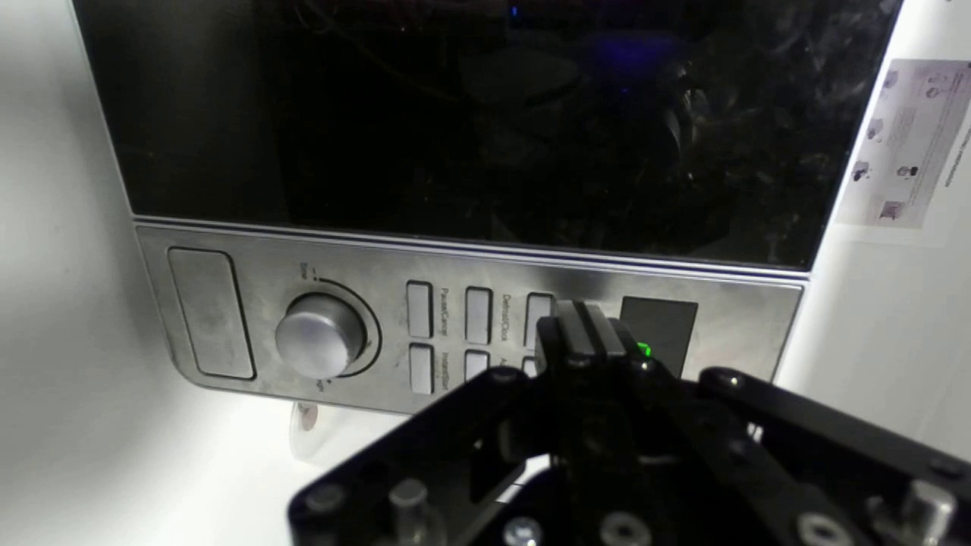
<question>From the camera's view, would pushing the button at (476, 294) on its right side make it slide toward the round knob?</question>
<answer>Yes</answer>
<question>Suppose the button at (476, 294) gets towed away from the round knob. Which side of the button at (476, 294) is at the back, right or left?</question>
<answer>Left</answer>
